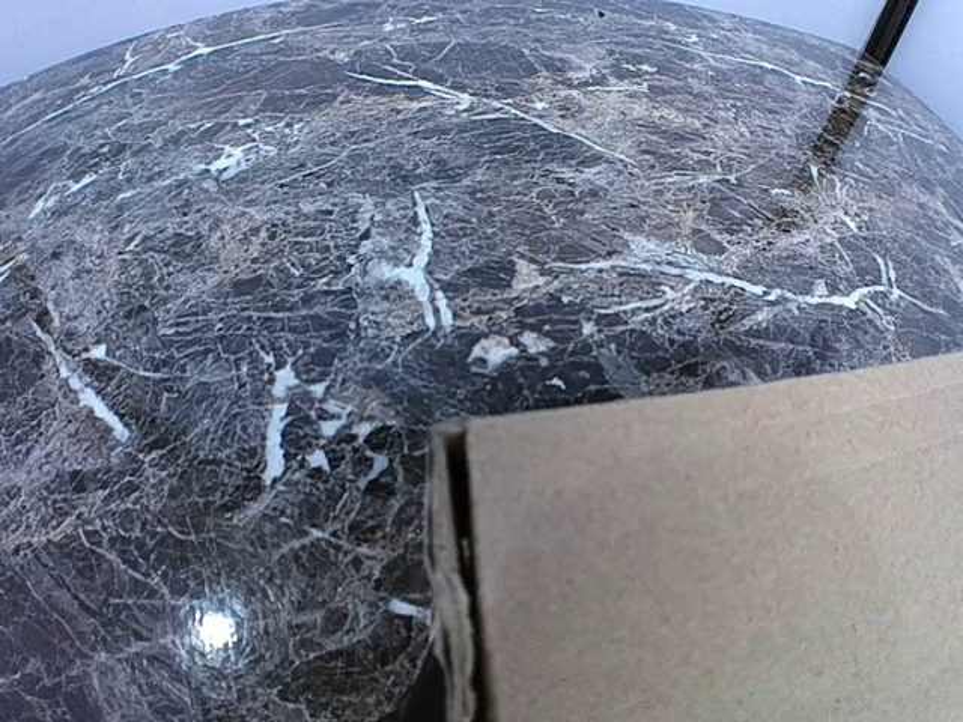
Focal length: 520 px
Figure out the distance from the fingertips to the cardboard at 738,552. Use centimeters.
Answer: 10.0
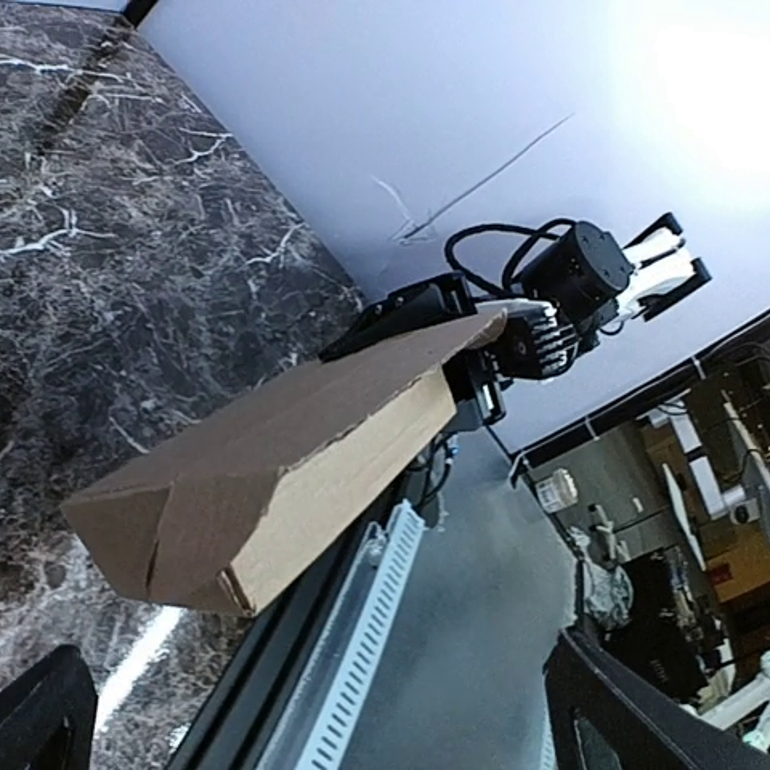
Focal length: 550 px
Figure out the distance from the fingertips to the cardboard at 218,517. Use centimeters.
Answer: 8.5
